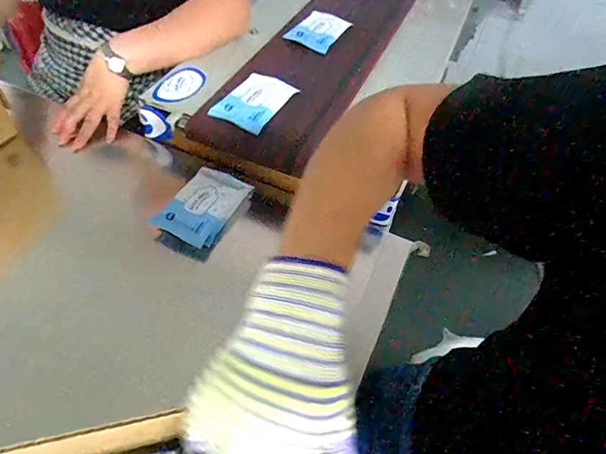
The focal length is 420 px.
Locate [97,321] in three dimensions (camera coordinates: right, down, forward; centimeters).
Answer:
(-42.7, 19.8, 87.3)

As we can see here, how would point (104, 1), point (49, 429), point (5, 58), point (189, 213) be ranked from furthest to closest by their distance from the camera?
point (5, 58), point (104, 1), point (49, 429), point (189, 213)

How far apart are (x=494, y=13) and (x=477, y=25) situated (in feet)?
0.068

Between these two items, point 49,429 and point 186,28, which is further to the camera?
point 186,28

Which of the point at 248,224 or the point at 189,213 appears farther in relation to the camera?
the point at 248,224

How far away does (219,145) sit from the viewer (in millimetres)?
700

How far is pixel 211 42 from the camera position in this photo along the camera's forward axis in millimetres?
938

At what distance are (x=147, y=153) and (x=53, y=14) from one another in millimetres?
460

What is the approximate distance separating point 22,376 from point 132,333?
0.211 m

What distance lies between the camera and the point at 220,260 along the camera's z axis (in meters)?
0.847

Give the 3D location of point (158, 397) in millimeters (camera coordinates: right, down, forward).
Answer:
(-309, 365, 890)

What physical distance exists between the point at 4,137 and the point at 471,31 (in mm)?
755

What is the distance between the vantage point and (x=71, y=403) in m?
0.845

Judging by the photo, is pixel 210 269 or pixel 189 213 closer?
pixel 189 213

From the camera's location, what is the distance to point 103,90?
73.7 cm

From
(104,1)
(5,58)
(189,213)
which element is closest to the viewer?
(189,213)

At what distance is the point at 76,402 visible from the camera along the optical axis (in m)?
0.849

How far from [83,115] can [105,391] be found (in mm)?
550

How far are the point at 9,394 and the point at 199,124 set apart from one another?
63.9cm

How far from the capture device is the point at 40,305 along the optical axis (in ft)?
2.752

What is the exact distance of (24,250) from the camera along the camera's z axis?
2.689 ft

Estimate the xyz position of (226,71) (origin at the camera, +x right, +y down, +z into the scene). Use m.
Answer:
(-0.179, -0.363, 0.994)

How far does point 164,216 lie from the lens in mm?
602
